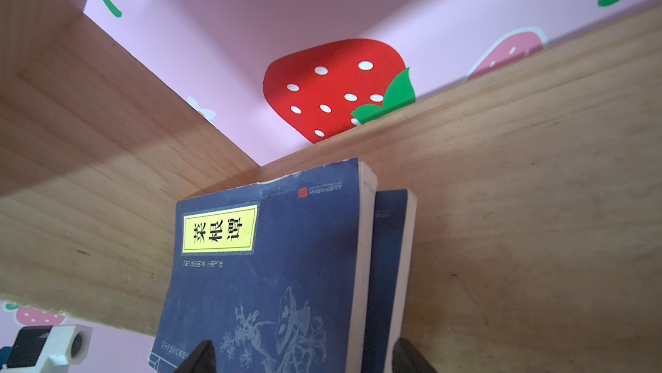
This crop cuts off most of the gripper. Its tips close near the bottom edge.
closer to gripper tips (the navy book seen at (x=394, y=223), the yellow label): the navy book
